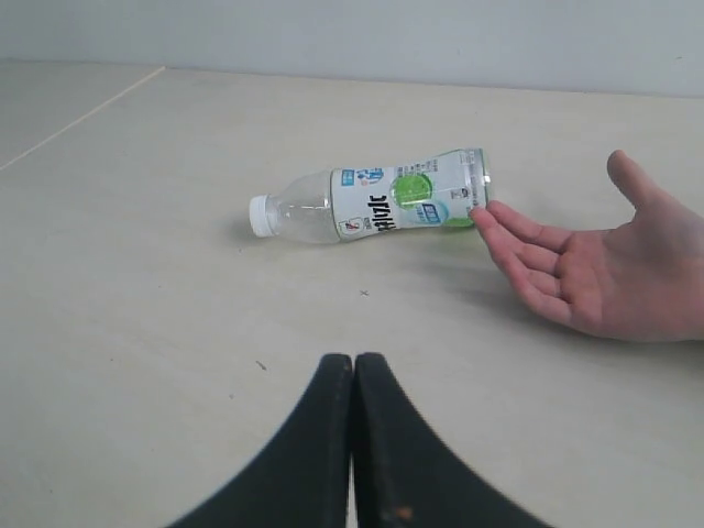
For point <100, 268> versus the pale beige bench at <144, 364>, the deeper object is point <100, 268>.
In terms of distance to the camera, between the white cap at <261, 215> and point <484, 295> the larger belongs to the white cap at <261, 215>.
The z-distance from the camera to point <109, 121> is 88.6 centimeters.
The distance between the lens and point <375, 100> is 75.1 centimeters.
The distance between the camera and the lime-green label at <380, 200> comes out to 48.1 centimeters.
The 3D distance between the white cap at <261, 215> and the pale beige bench at <144, 364> comes to 16.8 centimeters.
The depth at point <466, 118> is 66.3 centimeters.
